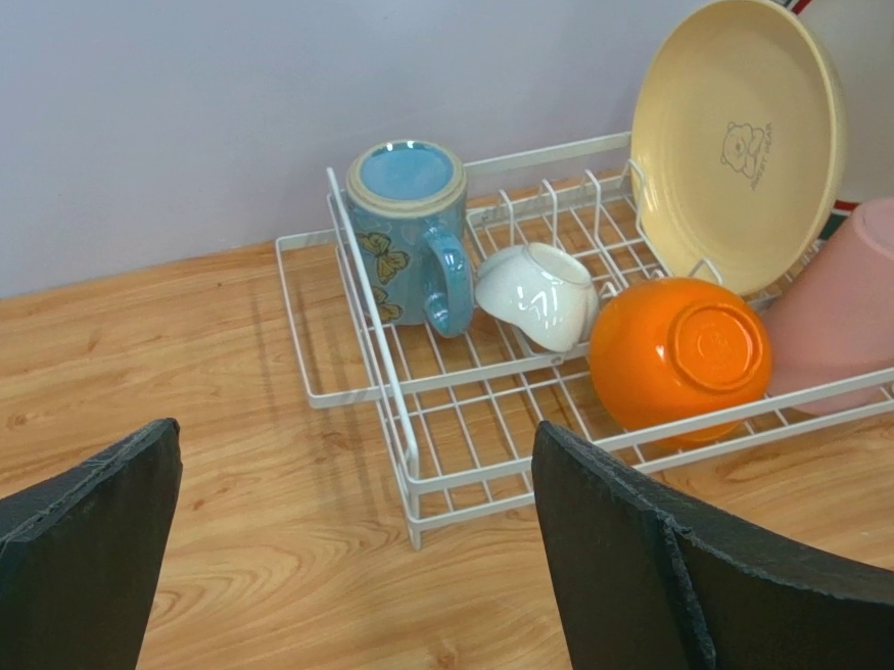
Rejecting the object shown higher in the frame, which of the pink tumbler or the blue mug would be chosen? the pink tumbler
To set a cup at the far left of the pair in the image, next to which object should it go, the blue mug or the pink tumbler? the blue mug
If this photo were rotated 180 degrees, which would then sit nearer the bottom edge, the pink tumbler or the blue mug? the blue mug
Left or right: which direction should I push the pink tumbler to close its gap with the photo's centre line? left
